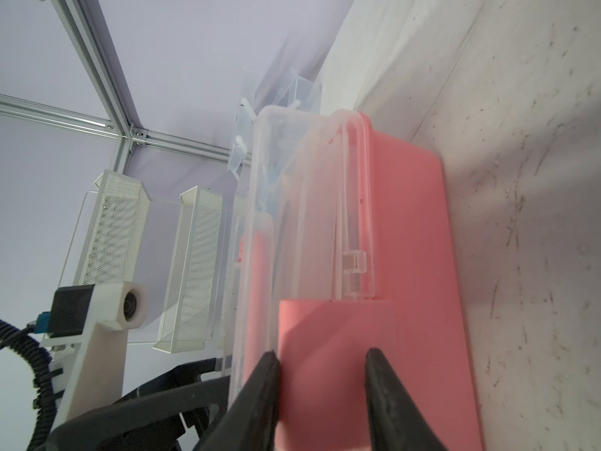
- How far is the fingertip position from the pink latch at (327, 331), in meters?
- About 0.015 m.
